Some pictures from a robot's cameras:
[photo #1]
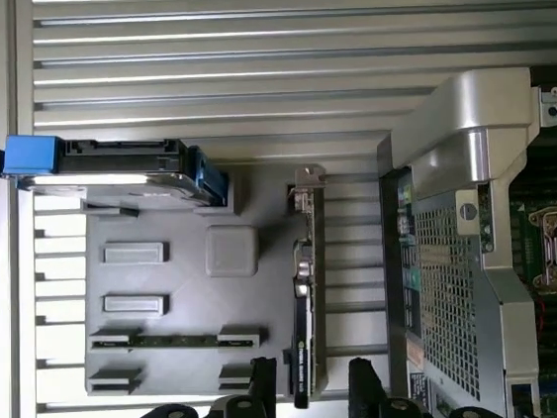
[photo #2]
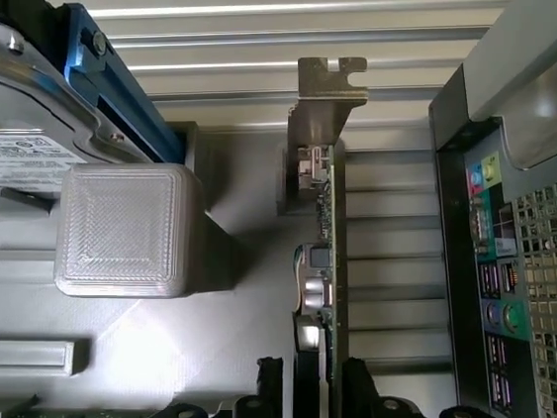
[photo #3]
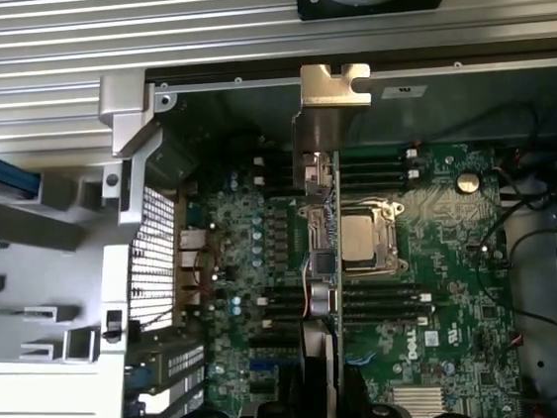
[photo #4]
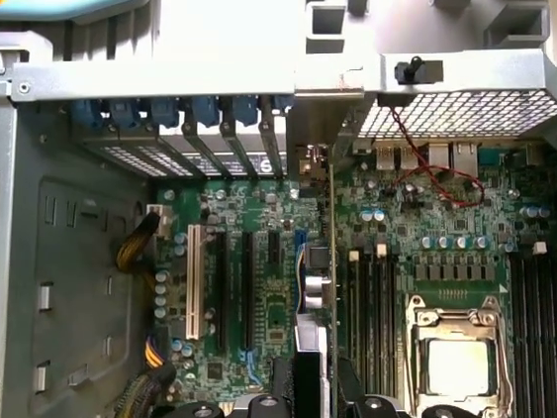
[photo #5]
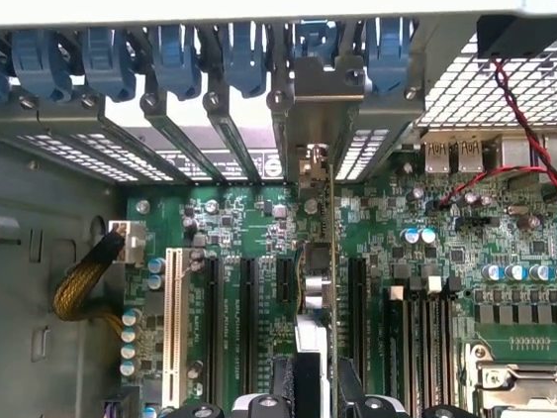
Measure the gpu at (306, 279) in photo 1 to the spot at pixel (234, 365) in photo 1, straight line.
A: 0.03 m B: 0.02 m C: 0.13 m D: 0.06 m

C

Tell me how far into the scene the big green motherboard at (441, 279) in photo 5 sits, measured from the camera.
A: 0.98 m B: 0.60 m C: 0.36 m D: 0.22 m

D

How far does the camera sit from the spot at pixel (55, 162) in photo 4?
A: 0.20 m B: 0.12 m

A

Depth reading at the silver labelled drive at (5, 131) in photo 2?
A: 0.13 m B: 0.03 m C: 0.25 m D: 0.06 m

A

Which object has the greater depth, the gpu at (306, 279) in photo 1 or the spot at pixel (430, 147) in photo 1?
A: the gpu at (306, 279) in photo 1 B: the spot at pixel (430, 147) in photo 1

A

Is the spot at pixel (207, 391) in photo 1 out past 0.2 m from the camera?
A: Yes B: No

A

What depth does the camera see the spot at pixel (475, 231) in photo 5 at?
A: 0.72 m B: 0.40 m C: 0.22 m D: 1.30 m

C

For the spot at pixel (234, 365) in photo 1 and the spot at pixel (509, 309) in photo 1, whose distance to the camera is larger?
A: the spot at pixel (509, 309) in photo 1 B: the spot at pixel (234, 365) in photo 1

B

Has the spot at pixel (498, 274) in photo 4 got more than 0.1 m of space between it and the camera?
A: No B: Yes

B

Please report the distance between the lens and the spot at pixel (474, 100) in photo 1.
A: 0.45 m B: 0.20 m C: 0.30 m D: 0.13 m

B

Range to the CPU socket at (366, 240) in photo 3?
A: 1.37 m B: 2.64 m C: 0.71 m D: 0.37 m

D

